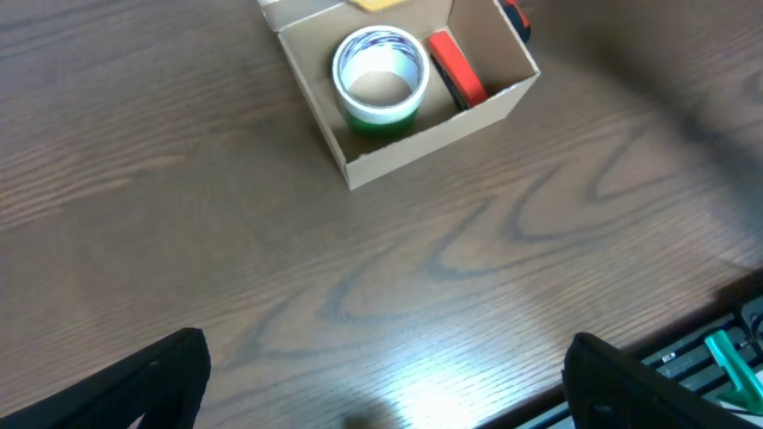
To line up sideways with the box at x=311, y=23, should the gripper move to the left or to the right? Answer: left
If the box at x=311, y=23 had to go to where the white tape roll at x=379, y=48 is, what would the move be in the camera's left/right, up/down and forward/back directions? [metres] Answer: 0.061 right, 0.005 down, 0.041 forward
